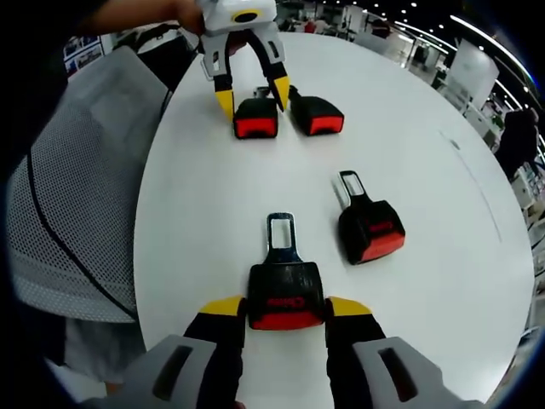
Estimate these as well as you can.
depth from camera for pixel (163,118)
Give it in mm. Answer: Maybe 241 mm.
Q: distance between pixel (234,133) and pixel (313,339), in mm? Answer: They're about 228 mm apart.
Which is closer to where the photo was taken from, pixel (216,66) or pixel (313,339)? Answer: That's pixel (313,339).
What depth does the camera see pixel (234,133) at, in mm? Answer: Looks like 200 mm.
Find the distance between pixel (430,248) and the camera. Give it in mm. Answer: The camera is 149 mm from pixel (430,248).
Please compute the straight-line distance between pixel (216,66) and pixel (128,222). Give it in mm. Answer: 216 mm
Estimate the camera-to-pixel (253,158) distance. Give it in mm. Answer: Pixel (253,158) sits about 193 mm away.
